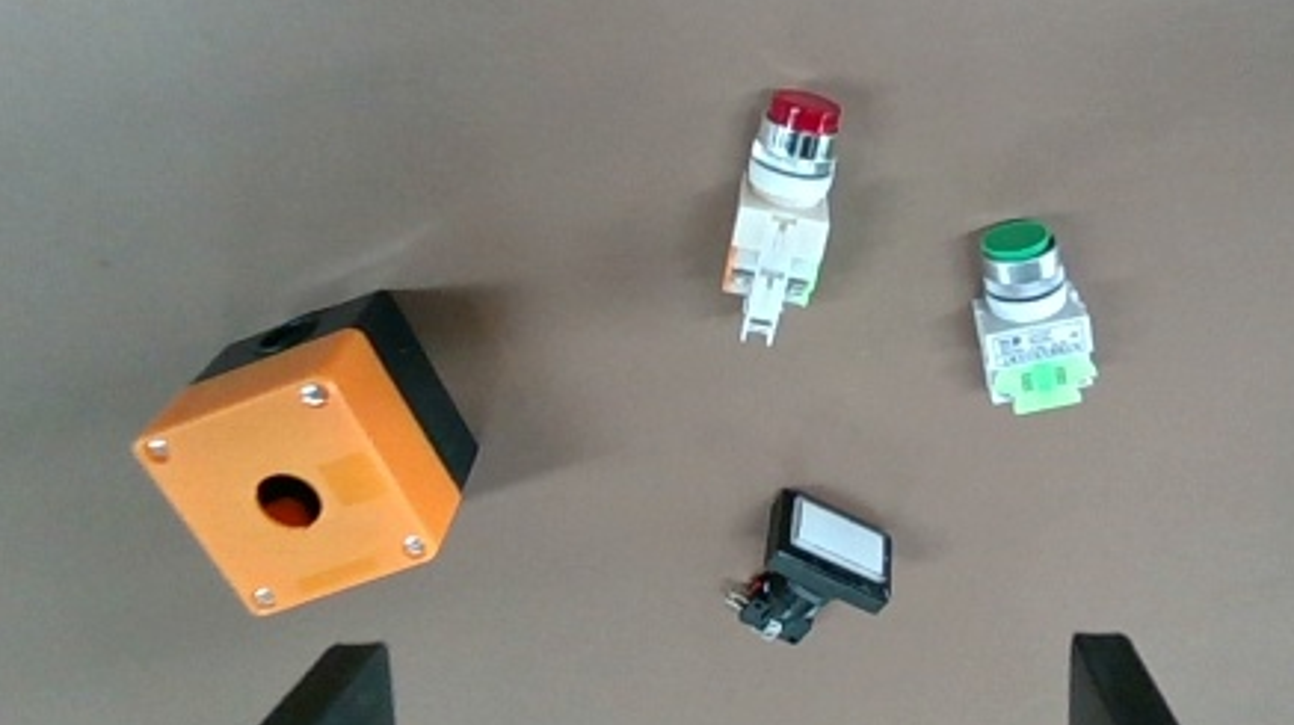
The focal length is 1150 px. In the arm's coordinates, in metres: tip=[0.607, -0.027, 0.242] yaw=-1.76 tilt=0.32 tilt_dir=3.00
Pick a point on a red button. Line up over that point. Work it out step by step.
Red button: pixel (806, 113)
Going straight down, the gripper lands at: (765, 150)
Offset right in the image ≈ 0.013 m
Offset up in the image ≈ 0.012 m
Image right, in the arm's axes = (cos(yaw), sin(yaw)) = (cos(-1.76), sin(-1.76)) = (-0.188, -0.982)
Image up, in the arm's axes = (-sin(yaw), cos(yaw)) = (0.982, -0.188)
Move = offset right × image right + offset up × image up = 0.013 × (-0.188, -0.982) + 0.012 × (0.982, -0.188) = (0.009, -0.015) m
Goal = tip + move = (0.607, -0.027) + (0.009, -0.015) = (0.616, -0.042) m
Length of the move = √(0.009² + (-0.015)²) = 0.017 m
Already lined up (within 0.02 m)? 0.017 < 0.02, so yes
